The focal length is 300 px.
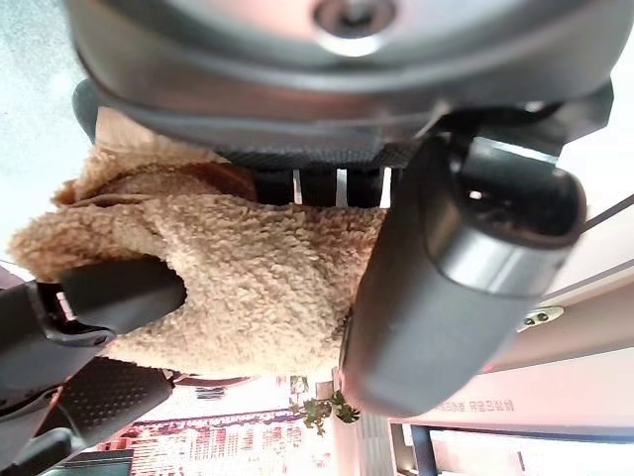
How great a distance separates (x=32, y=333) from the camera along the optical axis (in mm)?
82

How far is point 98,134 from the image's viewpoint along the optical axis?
0.311 ft

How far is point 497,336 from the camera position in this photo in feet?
0.211

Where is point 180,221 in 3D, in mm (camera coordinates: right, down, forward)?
(-45, -8, 90)

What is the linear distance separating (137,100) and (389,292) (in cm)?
6.3

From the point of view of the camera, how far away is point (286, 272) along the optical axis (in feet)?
0.298

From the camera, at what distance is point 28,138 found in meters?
0.669

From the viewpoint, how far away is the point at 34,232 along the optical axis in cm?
9.0

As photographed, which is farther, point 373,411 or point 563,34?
point 373,411

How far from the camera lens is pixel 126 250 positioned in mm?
92

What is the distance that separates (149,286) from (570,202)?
0.107 metres

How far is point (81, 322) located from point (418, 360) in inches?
3.77

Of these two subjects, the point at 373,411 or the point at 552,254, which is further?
the point at 373,411

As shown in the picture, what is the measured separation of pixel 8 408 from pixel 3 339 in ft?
0.096

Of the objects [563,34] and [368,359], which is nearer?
[563,34]

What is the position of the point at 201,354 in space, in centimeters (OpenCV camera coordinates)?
(-4.3, 3.4, 9.8)

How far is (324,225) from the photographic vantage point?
95mm
